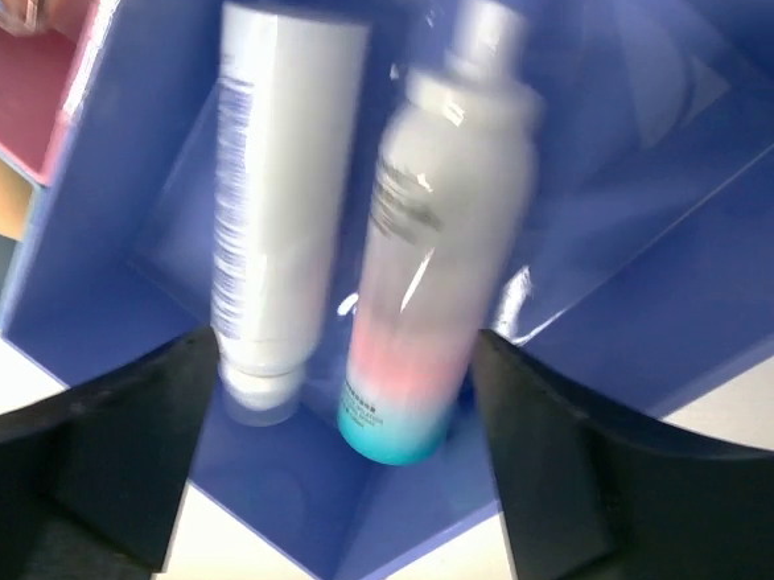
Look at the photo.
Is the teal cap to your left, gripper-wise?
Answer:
nope
